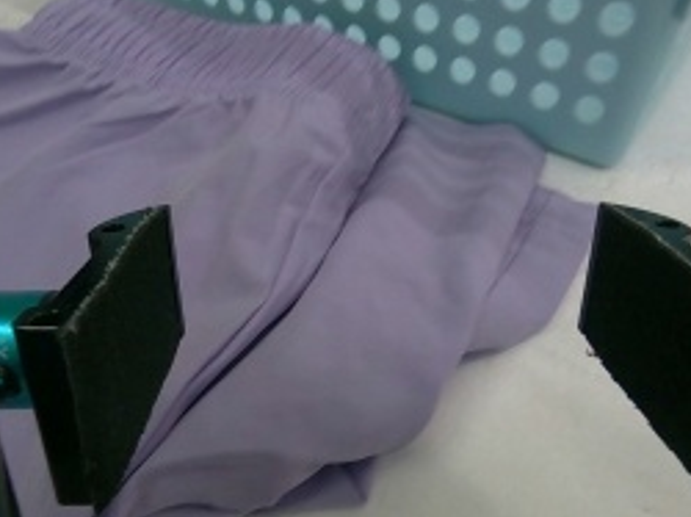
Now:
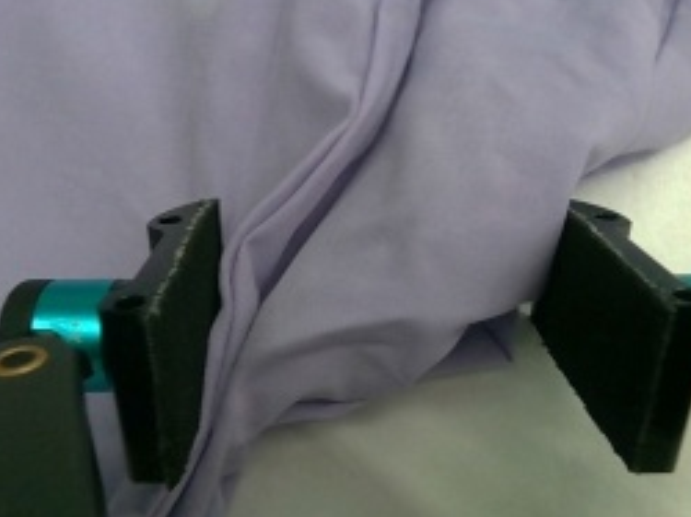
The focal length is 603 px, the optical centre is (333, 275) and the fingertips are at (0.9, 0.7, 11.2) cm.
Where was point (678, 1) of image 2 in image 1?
[525, 238]
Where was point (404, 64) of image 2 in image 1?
[315, 267]
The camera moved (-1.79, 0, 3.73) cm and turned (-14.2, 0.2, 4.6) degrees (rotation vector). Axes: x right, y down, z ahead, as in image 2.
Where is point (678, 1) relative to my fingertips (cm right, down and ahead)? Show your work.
Match in image 1: (525, 238)
Lens distortion: small
Without the rotation = (525, 238) rotated by (14.2, -0.2, -4.6) degrees = (522, 66)
Disparity in x = 522 − 678 = -156 px
Pixels from centre = 522 − 333 = 189 px
Depth = (focal length × move right − pixels from centre × move ahead) / disparity = (603 × (-1.79) − 189 × 3.73) / (-156) = (-1079.37 − 704.97) / (-156) = -1784.34 / (-156) = 11.4 cm
Right of the camera = (x − centre x) × depth / focal length = (678 − 333) × 11.4 / 603 = 6.5 cm
Down from the camera = (y − centre y) × depth / focal length = (1 − 275) × 11.4 / 603 = -5.2 cm
Offset = (right, down, depth) − fingertips = (6.5, -5.2, 11.4) − (0.9, 0.7, 11.2) = (5.6, -5.9, 0.2) cm
Between the fingers? no
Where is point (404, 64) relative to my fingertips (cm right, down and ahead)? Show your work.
Match in image 1: (315, 267)
Lens distortion: small
Without the rotation = (315, 267) rotated by (14.2, -0.2, -4.6) degrees = (305, 116)
Disparity in x = 305 − 404 = -99 px
Pixels from centre = 305 − 333 = -28 px
Depth = (focal length × move right − pixels from centre × move ahead) / disparity = (603 × (-1.79) − (-28) × 3.73) / (-99) = (-1079.37 − (-104.44)) / (-99) = -974.93 / (-99) = 9.8 cm
Right of the camera = (x − centre x) × depth / focal length = (404 − 333) × 9.8 / 603 = 1.2 cm
Down from the camera = (y − centre y) × depth / focal length = (64 − 275) × 9.8 / 603 = -3.4 cm
Offset = (right, down, depth) − fingertips = (1.2, -3.4, 9.8) − (0.9, 0.7, 11.2) = (0.3, -4.1, -1.4) cm
Between the fingers? no
